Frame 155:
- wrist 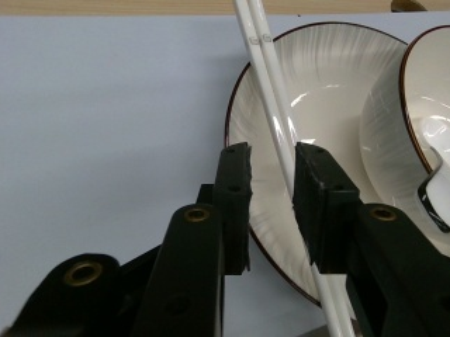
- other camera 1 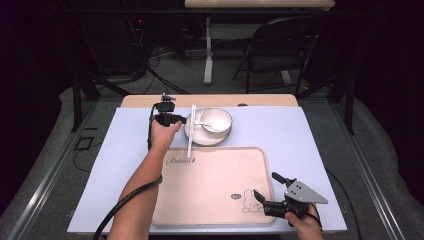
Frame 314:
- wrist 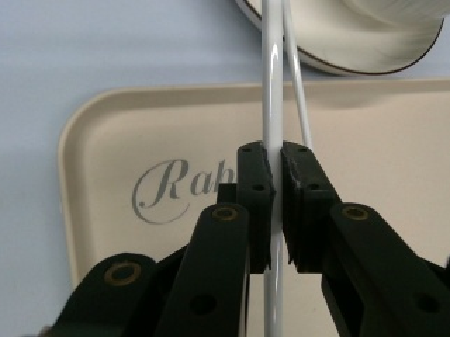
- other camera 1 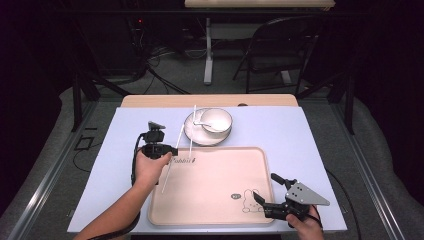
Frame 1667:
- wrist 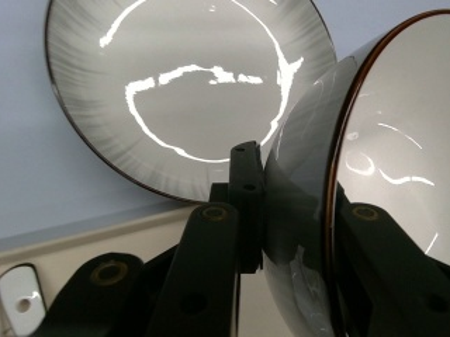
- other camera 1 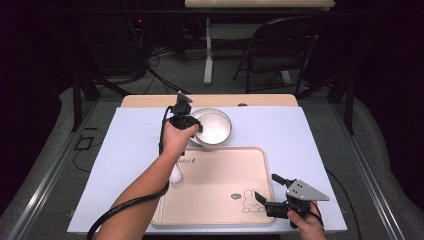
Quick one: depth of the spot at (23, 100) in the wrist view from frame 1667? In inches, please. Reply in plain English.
The depth is 7.2 in.
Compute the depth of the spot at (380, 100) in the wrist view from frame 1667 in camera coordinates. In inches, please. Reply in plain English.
About 4.9 in.
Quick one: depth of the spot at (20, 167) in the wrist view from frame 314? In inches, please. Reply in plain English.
Roughly 5.8 in from the viewpoint.
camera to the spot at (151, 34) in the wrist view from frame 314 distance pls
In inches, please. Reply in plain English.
Approximately 6.9 in.
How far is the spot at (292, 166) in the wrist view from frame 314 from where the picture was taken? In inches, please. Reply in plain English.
3.6 in.
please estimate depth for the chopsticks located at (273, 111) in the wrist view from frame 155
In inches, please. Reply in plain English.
Around 5.9 in.
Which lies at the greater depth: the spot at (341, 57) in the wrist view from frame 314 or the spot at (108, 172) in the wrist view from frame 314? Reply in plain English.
The spot at (341, 57) in the wrist view from frame 314 sits farther back.
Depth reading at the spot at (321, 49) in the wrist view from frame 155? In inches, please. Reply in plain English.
The depth is 7.7 in.
